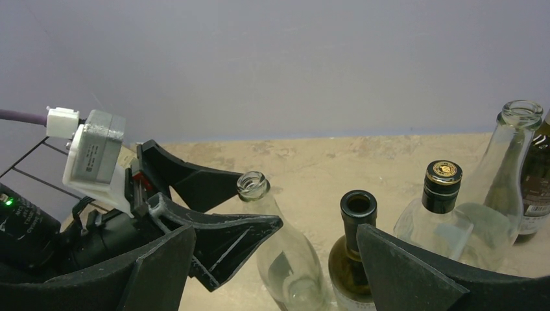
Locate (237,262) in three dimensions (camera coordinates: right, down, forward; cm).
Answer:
(-3.8, 9.1, 24.6)

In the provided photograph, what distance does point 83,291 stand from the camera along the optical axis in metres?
0.061

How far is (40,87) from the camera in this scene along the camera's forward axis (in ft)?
2.446

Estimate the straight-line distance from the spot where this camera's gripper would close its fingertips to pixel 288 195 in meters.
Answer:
0.494

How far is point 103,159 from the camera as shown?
192 millimetres

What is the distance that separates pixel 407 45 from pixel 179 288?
0.601 m

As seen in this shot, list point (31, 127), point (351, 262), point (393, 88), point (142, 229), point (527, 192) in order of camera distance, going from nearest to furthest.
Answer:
1. point (142, 229)
2. point (351, 262)
3. point (527, 192)
4. point (393, 88)
5. point (31, 127)

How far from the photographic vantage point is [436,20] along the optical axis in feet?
1.699

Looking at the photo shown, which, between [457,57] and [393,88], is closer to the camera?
[457,57]

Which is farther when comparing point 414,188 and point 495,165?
point 414,188

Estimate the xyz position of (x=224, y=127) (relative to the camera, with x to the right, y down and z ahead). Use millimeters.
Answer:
(-163, -94, 833)

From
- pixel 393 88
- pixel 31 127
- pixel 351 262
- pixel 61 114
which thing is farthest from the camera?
pixel 31 127

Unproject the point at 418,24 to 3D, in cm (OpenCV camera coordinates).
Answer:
(26.3, -25.5, 52.9)

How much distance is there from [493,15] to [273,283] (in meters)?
0.579

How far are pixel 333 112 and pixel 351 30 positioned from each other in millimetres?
201

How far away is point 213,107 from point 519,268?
28.84 inches

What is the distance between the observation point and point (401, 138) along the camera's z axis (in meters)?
0.683

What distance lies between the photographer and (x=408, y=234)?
304 millimetres

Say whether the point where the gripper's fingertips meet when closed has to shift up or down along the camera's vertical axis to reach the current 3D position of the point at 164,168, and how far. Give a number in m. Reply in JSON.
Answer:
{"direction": "up", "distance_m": 0.027}

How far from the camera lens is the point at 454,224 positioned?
0.929 ft

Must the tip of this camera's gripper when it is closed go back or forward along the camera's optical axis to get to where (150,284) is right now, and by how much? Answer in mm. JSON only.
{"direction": "back", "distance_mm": 54}

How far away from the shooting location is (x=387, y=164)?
2.081 ft

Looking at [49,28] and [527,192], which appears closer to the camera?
[527,192]

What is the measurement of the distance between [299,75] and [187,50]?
0.285 m

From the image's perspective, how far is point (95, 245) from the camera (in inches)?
8.46

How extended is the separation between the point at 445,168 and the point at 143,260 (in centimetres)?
25.0

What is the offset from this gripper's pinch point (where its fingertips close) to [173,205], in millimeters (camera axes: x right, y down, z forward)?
(-76, -2, 60)
